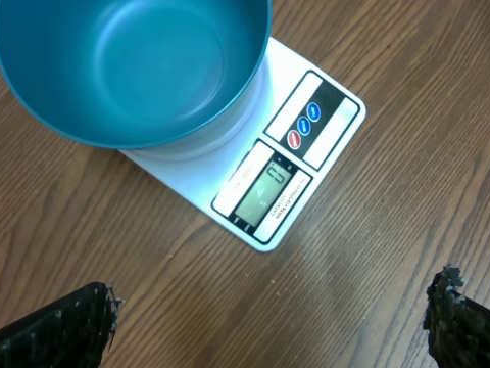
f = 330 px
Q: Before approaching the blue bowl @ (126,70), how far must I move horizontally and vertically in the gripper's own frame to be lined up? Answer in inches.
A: left 4.5in; up 1.5in
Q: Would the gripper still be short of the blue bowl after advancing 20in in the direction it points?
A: no
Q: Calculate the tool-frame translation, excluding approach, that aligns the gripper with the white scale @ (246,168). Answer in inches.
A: left 0.8in; down 1.3in
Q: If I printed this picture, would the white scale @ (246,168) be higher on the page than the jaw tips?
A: yes
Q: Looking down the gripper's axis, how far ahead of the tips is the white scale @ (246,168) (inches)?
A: 6.9in
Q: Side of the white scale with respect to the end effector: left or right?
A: left
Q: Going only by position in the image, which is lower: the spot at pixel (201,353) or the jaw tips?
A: the spot at pixel (201,353)
